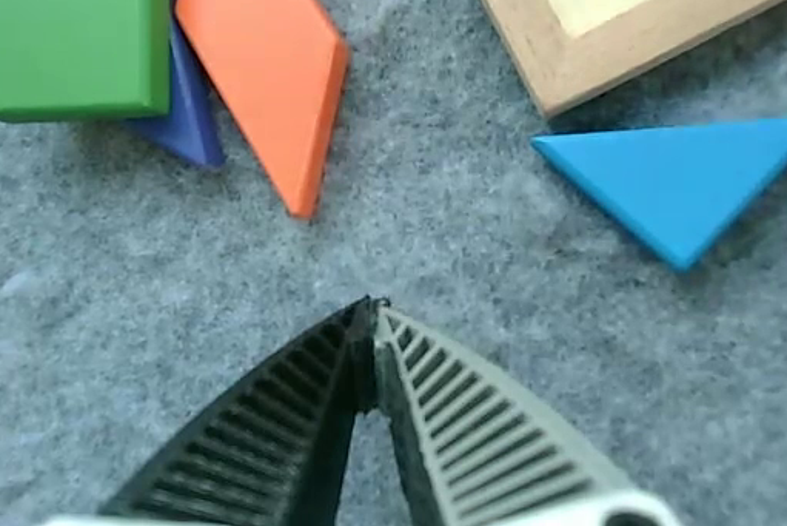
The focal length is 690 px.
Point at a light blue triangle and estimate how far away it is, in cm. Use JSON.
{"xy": [683, 171], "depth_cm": 11.3}
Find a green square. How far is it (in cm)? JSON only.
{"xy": [77, 22], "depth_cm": 12.8}
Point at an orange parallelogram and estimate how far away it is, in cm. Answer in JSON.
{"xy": [261, 31], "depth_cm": 12.9}
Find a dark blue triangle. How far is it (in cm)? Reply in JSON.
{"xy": [184, 96], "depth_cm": 13.2}
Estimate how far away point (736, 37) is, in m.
0.120
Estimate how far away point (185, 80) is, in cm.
13.2
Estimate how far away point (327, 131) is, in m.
0.129
